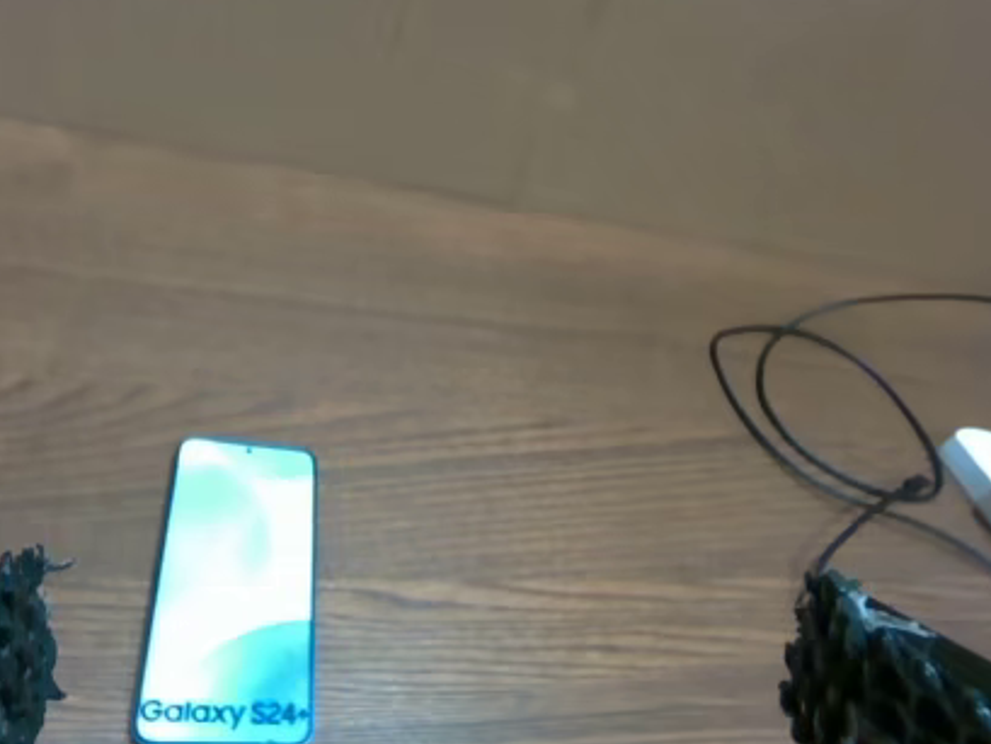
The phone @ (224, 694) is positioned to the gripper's left.
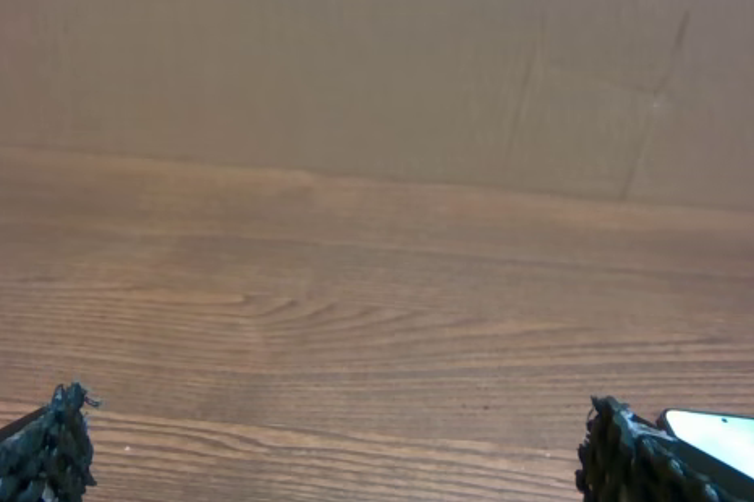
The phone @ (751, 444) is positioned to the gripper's right.
